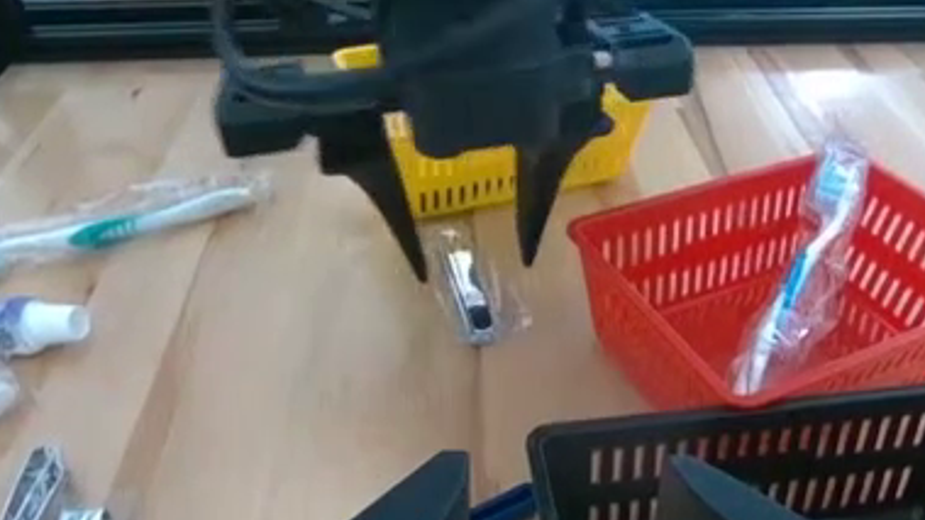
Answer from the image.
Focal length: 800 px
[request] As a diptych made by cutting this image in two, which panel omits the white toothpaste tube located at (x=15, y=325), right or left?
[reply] right
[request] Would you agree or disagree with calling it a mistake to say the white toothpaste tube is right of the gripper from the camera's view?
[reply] agree
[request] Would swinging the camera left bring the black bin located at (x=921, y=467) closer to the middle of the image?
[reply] no
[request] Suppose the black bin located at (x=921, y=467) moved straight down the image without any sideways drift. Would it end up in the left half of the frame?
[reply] no
